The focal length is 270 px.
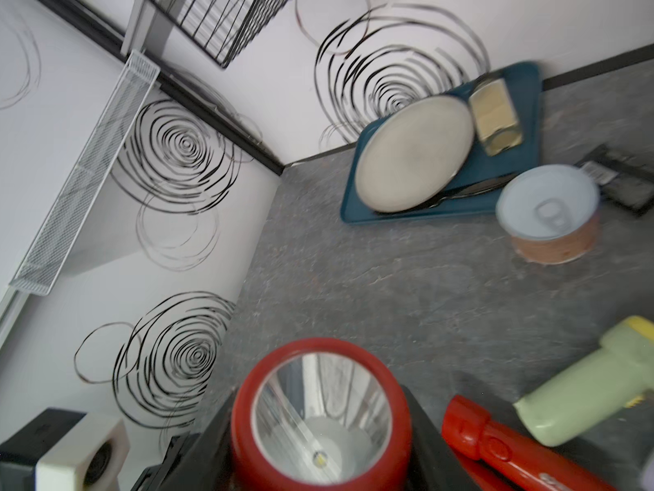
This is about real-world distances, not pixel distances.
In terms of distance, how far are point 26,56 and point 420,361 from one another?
0.82 m

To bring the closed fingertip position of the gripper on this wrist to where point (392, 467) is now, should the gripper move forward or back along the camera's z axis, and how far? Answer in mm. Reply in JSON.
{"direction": "back", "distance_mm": 31}

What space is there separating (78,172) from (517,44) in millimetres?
744

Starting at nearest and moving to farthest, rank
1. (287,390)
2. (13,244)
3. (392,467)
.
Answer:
1. (392,467)
2. (287,390)
3. (13,244)

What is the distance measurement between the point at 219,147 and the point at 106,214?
0.30 metres

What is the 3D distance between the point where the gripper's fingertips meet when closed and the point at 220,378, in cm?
63.8

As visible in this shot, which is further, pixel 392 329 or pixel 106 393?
pixel 106 393

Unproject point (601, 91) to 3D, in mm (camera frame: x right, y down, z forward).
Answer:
(318, -167, 326)

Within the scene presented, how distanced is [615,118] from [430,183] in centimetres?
19.8

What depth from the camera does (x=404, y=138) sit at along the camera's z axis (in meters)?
0.49

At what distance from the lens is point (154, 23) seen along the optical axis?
1.596 ft

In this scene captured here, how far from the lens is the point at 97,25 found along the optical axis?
1.757ft

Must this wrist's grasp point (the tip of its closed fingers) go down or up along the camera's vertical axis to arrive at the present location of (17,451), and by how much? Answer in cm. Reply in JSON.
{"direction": "down", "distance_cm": 3.8}

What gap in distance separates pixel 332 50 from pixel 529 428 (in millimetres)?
542

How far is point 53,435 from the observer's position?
13.3cm

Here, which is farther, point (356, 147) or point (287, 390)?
point (356, 147)

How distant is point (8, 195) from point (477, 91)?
2.603 feet

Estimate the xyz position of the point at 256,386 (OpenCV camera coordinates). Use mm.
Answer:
(-21, 40, 82)

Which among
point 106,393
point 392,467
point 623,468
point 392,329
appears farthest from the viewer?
point 106,393

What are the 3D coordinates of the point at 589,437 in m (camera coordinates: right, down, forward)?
(0.221, 0.151, 0.238)

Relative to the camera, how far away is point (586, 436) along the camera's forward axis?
239mm

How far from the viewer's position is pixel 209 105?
0.70 meters

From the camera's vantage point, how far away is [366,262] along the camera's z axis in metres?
0.47

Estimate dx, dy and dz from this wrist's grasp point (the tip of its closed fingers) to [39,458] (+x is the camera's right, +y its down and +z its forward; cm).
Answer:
(-12.9, 4.0, 2.6)

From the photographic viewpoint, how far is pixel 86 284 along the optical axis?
1.822 ft

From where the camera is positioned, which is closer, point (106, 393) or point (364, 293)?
point (364, 293)

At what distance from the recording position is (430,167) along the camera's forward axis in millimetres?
430
